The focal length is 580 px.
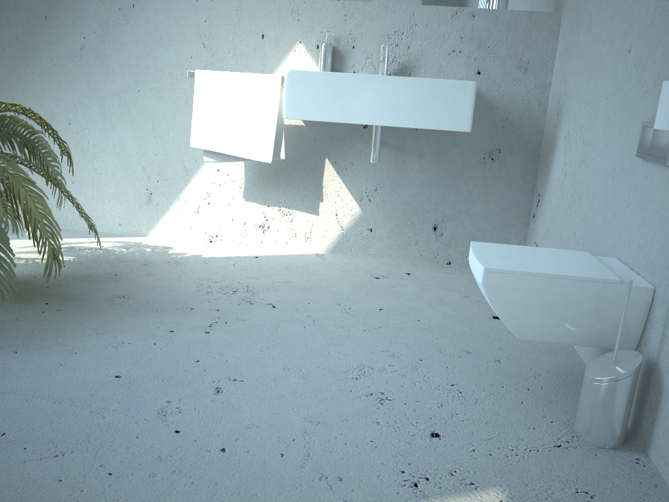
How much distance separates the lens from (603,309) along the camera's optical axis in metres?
1.51

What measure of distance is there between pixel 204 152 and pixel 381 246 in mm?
1000

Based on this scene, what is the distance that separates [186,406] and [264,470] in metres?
0.34

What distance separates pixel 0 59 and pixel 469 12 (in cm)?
234

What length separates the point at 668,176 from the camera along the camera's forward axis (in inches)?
57.5

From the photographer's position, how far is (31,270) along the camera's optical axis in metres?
2.47

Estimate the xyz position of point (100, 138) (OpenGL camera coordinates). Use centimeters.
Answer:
(-121, 58, -301)

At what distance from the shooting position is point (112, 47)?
9.45ft

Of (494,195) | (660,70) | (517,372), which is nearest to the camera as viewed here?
(660,70)

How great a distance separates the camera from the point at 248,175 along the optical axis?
9.74ft

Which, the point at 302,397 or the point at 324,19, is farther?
the point at 324,19

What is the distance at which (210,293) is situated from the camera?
2.33m

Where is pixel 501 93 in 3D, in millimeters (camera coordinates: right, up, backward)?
(787, 741, -2733)

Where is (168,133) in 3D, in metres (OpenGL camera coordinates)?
(-0.85, 0.60, -2.96)

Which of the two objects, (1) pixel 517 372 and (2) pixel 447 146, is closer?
(1) pixel 517 372

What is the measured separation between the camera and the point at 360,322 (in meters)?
2.14

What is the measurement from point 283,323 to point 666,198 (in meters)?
1.26

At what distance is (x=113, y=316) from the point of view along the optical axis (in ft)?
6.73

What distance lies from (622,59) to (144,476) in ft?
5.97

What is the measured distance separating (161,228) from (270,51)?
109 centimetres

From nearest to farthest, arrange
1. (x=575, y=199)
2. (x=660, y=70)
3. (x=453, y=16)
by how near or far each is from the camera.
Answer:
(x=660, y=70) → (x=575, y=199) → (x=453, y=16)

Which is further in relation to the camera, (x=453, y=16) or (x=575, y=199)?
(x=453, y=16)

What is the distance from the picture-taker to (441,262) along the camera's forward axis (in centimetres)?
297
